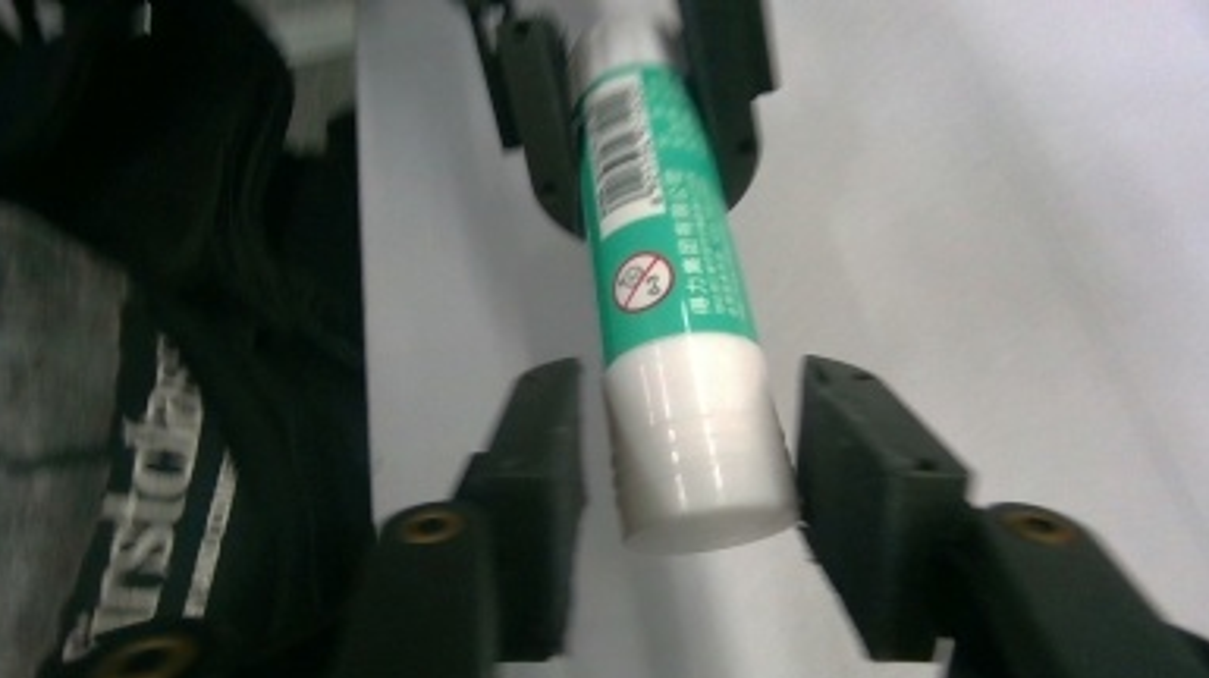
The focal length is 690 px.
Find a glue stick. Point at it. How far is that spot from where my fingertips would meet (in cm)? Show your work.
Where the fingertips would meet: pixel (684, 415), depth ≈ 11.2 cm
Glue stick: pixel (701, 472), depth ≈ 8.1 cm
Ahead = object depth - fingertip depth = 8.1 - 11.2 = -3.1 cm
Right of the fingertips ≈ 0.0 cm
Down from the fingertips ≈ 0.5 cm
Straight-line distance = sqrt(ahead^2 + right^2 + down^2) = sqrt((-3.1)^2 + 0.0^2 + 0.5^2) = 3.1 cm
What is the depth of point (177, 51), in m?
0.28
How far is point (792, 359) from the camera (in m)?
0.19
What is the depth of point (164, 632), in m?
0.06
